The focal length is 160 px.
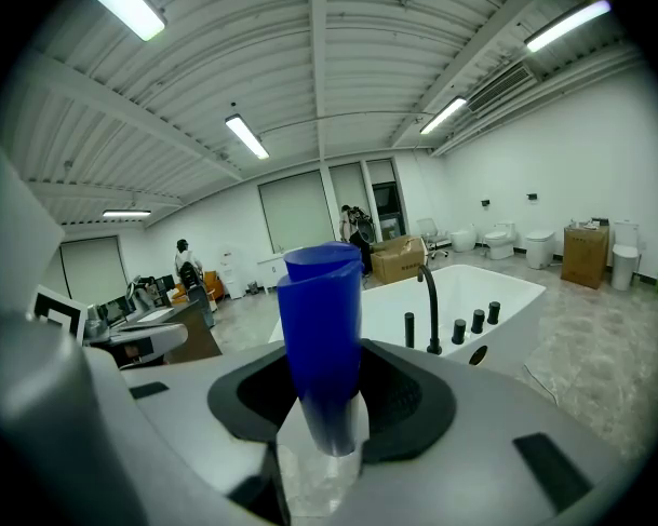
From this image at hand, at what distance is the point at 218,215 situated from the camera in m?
3.622

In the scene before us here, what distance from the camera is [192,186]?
9.652 ft

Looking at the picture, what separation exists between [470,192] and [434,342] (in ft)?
14.038

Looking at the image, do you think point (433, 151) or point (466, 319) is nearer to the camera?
point (466, 319)

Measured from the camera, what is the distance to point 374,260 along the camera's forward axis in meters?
2.780

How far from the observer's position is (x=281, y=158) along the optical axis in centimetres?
319.2

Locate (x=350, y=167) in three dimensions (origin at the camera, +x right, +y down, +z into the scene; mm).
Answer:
(520, -2340, 3661)

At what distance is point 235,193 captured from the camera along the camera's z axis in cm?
356.7

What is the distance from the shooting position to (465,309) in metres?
0.981

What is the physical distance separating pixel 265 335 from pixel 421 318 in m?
1.712

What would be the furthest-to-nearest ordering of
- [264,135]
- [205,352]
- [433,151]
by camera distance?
[433,151] → [264,135] → [205,352]

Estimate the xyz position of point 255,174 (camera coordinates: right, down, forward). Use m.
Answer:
(-1.684, -2.025, 3.300)

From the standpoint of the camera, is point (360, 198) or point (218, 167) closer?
point (218, 167)

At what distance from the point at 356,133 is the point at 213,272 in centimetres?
468.6

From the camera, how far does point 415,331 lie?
1.108 metres

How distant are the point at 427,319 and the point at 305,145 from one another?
11.752 ft

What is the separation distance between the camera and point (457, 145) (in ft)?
8.908
